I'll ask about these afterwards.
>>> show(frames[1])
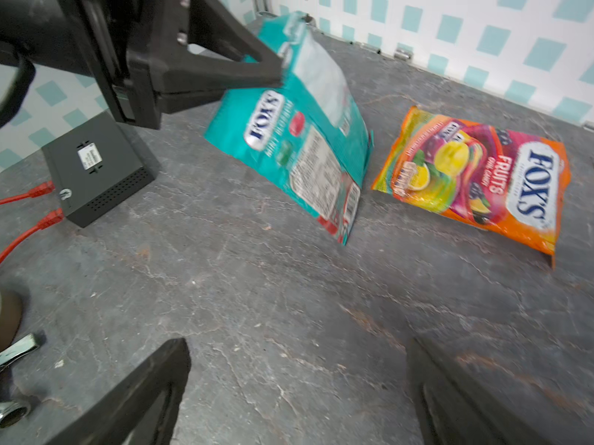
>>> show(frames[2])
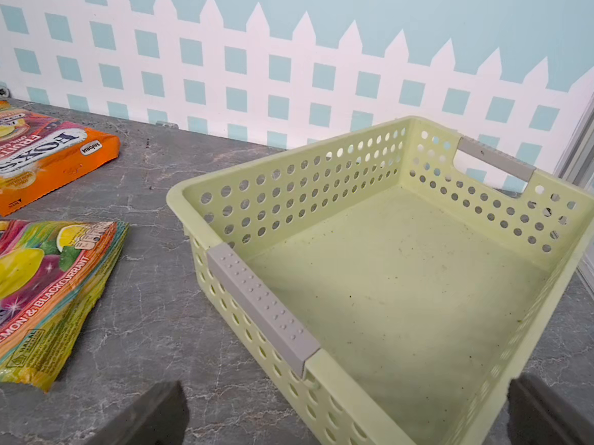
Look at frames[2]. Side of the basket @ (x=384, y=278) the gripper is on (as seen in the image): left
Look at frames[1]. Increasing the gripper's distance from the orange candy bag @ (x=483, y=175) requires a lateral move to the left.
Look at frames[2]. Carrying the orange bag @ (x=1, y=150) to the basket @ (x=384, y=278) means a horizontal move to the right in the frame.
